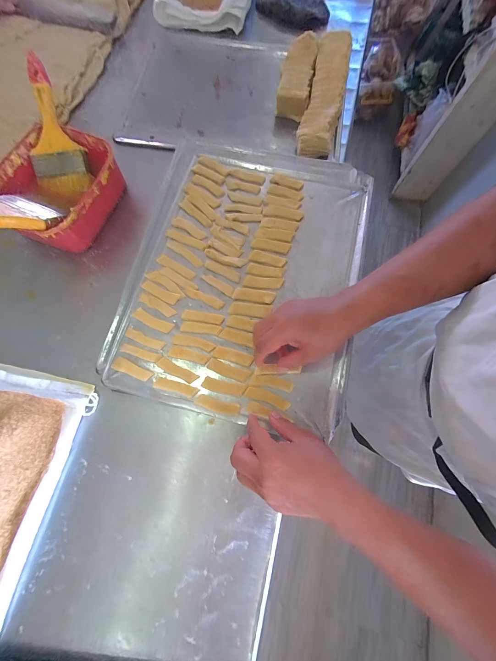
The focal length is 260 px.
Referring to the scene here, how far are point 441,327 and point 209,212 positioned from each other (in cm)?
38.0

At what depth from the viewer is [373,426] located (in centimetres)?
57.1

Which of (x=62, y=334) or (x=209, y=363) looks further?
(x=62, y=334)

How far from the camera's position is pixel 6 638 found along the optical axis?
301 mm

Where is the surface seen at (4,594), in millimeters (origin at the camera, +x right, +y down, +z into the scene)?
(-299, 324, 313)

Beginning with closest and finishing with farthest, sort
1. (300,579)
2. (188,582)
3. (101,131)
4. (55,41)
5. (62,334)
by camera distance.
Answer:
(188,582) < (62,334) < (101,131) < (55,41) < (300,579)

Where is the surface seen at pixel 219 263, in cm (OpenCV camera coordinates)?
(-4.5, -10.8, 41.0)

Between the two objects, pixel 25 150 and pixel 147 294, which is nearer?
pixel 147 294

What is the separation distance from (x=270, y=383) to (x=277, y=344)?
0.076 meters

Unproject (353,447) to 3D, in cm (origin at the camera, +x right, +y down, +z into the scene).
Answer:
(47.1, 52.2, 114.1)

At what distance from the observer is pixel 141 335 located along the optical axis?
0.370m

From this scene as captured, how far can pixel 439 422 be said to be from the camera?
29.8 centimetres

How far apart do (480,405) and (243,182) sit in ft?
1.487

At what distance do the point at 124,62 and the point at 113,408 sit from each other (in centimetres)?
78.2

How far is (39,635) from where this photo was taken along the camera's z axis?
30.3 cm

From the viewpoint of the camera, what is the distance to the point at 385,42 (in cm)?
156.8

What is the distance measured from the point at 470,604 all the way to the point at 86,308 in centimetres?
56.0

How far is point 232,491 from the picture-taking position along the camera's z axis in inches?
13.58

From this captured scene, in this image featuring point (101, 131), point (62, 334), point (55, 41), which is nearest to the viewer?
point (62, 334)

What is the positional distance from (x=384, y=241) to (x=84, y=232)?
5.115 feet

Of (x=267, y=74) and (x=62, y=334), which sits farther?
(x=267, y=74)

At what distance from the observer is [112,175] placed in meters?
0.432

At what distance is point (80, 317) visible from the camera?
0.417 meters
